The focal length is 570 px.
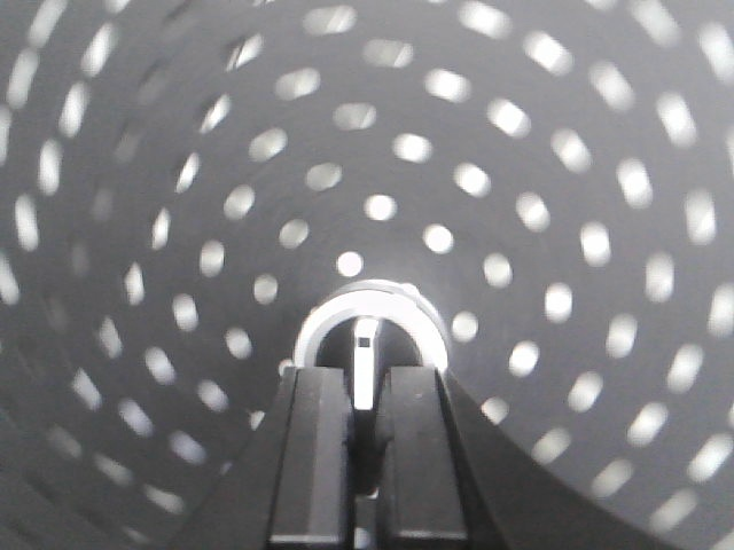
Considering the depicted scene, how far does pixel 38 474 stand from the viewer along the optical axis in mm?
158

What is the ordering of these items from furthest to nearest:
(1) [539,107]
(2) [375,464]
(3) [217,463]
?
(3) [217,463]
(1) [539,107]
(2) [375,464]

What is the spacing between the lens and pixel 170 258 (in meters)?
0.144

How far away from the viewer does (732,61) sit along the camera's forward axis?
0.126m

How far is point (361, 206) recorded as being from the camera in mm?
138

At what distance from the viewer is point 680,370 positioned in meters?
0.139

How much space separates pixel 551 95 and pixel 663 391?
0.252 feet

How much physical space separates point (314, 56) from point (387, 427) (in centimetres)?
8.5

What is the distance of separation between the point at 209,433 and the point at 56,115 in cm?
8.9

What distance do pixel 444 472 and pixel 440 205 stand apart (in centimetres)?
7.0

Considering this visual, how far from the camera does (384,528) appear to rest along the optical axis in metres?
0.076

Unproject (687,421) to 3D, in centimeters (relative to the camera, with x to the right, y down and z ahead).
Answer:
(7.9, 4.0, 14.1)

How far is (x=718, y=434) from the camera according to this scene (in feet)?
0.462

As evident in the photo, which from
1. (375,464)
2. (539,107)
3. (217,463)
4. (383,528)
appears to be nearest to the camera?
(383,528)

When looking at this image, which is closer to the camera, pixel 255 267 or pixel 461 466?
pixel 461 466

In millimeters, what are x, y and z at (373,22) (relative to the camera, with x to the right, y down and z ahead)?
(2, -53, 129)

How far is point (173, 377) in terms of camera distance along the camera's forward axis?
0.491ft

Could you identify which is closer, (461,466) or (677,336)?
(461,466)

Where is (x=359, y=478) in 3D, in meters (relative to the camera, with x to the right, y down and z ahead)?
(-0.001, 0.039, 0.101)

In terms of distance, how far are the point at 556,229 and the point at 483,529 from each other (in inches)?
3.30

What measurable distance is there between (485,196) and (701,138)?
1.92 inches

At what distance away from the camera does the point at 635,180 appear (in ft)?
0.430

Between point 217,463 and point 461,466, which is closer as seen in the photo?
point 461,466
